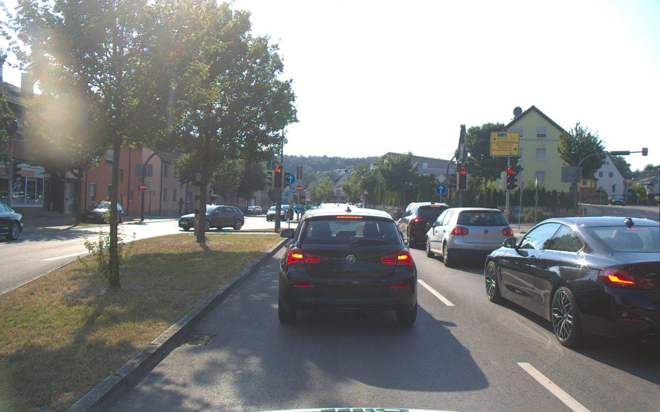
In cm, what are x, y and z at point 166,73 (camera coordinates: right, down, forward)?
(-222, -163, 730)

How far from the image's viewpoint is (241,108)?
16.4 metres

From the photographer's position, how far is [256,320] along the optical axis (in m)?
7.16

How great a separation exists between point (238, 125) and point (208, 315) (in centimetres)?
1038

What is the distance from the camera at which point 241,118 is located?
16.9 metres

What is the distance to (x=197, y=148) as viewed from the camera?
17.4m

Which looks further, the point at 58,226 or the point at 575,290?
the point at 58,226

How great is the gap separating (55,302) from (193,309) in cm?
198

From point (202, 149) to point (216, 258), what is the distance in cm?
494

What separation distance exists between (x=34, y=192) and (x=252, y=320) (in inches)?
1452

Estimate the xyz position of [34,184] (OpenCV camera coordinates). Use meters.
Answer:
(-20.70, -1.20, 38.25)

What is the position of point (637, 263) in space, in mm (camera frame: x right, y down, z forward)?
(2935, 561, 5399)

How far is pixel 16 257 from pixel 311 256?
11.7m

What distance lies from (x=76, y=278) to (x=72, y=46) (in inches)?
175

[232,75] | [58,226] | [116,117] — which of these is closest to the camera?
[116,117]

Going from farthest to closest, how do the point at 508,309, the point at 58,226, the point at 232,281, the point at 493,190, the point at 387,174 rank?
the point at 387,174 > the point at 493,190 > the point at 58,226 > the point at 232,281 > the point at 508,309

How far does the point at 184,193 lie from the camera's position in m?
71.0

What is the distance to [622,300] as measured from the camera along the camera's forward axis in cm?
544

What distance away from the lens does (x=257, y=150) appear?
18.8 m

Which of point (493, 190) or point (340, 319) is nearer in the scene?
point (340, 319)

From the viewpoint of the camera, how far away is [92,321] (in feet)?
20.8

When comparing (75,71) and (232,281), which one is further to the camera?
(232,281)

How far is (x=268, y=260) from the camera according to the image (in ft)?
49.9
